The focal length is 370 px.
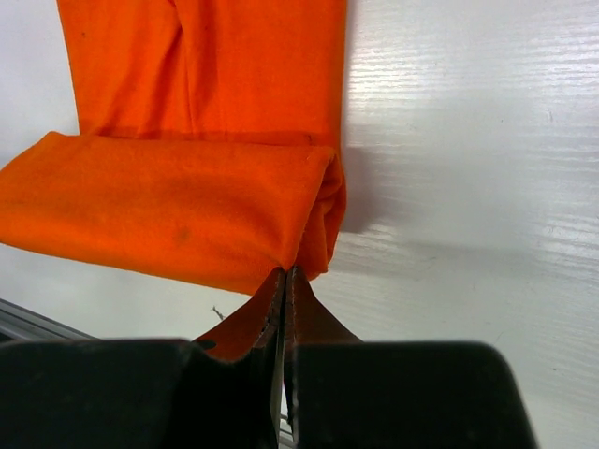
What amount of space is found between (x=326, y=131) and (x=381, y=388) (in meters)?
0.17

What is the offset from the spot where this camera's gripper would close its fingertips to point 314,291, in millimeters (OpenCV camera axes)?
(14, 20, 77)

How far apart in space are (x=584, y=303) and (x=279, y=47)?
0.620ft

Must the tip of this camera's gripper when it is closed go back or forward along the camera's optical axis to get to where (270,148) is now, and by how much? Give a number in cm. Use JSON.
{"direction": "forward", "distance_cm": 3.4}

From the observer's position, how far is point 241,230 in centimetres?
15.7

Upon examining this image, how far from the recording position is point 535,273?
17.0cm

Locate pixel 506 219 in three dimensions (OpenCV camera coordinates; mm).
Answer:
(95, -4, 170)

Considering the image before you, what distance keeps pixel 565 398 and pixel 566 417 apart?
1.1 cm

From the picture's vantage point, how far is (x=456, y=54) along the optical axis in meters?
0.16

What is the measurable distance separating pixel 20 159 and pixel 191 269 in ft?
0.56

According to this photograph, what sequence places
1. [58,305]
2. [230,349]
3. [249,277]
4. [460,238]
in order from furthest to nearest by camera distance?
1. [58,305]
2. [460,238]
3. [249,277]
4. [230,349]

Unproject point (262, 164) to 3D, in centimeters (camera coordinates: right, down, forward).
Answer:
(-1.8, -3.0, 17.7)

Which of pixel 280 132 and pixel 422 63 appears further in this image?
pixel 280 132

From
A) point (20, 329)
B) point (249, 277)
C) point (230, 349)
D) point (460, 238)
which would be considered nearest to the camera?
point (230, 349)

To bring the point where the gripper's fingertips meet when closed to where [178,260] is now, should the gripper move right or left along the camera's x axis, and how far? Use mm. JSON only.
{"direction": "left", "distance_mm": 50}

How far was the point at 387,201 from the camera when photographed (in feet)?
0.63

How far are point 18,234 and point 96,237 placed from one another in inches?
2.38

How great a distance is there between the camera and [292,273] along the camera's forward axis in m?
0.13

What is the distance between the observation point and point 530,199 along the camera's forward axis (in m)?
0.16

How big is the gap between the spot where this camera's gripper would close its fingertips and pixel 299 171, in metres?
0.05

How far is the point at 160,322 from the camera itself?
301mm

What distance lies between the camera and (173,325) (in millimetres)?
295

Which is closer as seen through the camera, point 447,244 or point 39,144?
point 447,244

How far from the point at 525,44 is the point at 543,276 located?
0.10 m

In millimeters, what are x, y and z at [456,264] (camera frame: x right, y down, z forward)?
(78, 19, 185)

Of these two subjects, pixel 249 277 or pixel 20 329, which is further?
pixel 20 329

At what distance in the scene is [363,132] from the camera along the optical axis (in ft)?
0.61
